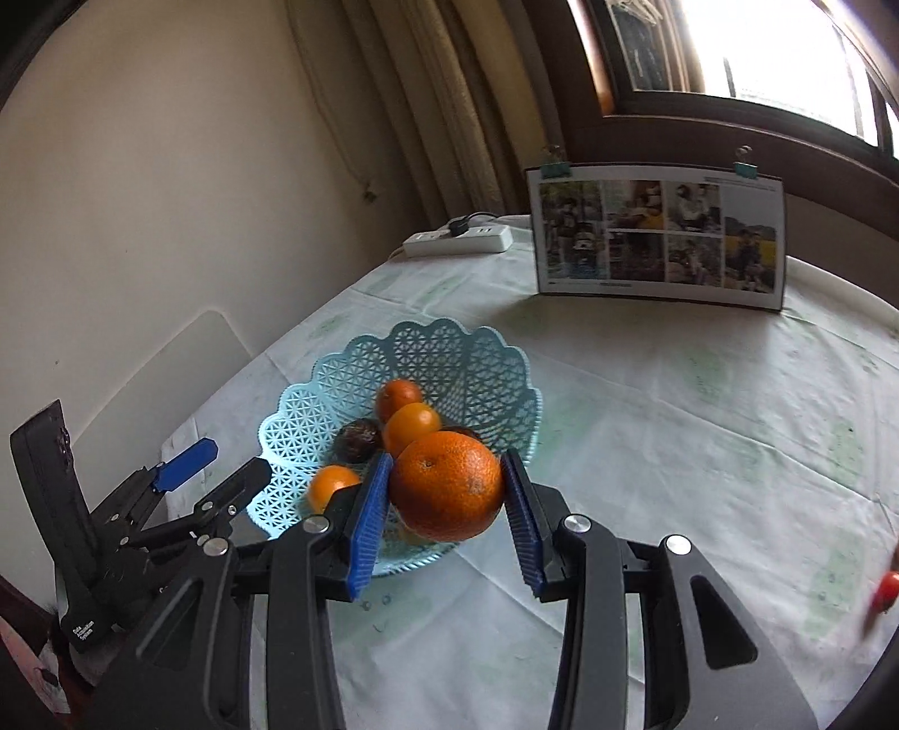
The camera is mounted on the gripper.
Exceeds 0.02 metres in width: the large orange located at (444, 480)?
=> Yes
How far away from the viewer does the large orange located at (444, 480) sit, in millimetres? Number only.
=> 101
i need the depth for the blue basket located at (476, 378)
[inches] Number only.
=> 10.7
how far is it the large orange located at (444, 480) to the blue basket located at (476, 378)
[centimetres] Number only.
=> 17.3
